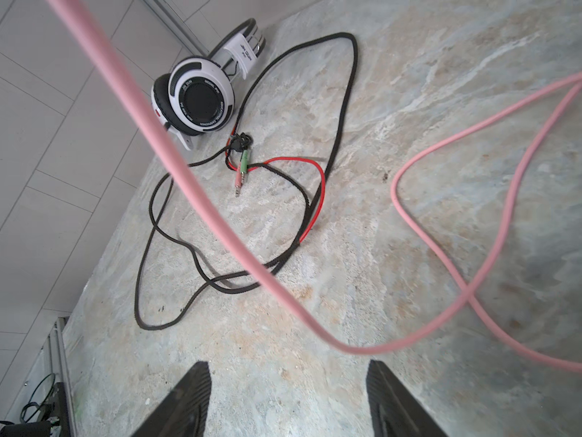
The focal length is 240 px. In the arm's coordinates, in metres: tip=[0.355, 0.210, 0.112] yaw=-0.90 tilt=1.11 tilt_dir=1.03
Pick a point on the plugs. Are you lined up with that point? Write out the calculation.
Plugs: pixel (241, 170)
Spot straight below the gripper: (368, 380)
Offset right in the image ≈ -0.124 m
Offset up in the image ≈ 0.230 m
Image right, in the arm's axes = (cos(yaw), sin(yaw)) = (cos(-0.90), sin(-0.90)) = (0.622, -0.783)
Image up, in the arm's axes = (-sin(yaw), cos(yaw)) = (0.783, 0.622)
Move = offset right × image right + offset up × image up = -0.124 × (0.622, -0.783) + 0.230 × (0.783, 0.622) = (0.103, 0.240) m
New position = tip + move = (0.355, 0.210) + (0.103, 0.240) = (0.458, 0.450) m
Distance to move = √(0.103² + 0.240²) = 0.261 m
Lined up (within 0.02 m)? 0.261 ≥ 0.02, so no
